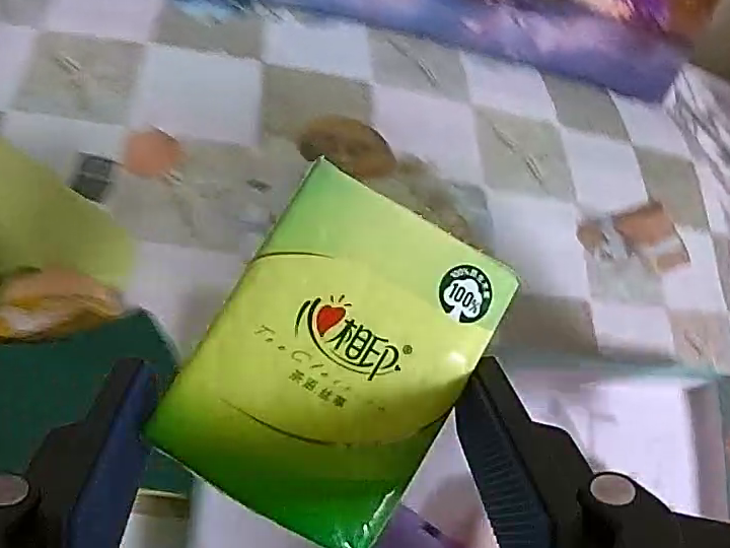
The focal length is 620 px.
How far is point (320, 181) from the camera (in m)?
0.120
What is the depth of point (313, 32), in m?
0.382
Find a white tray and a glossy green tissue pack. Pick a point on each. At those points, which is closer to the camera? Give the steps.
White tray: pixel (630, 407), depth ≈ 30.2 cm
Glossy green tissue pack: pixel (336, 356), depth ≈ 10.9 cm
Depths: 10.9 < 30.2
Answer: glossy green tissue pack
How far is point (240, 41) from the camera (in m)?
0.364
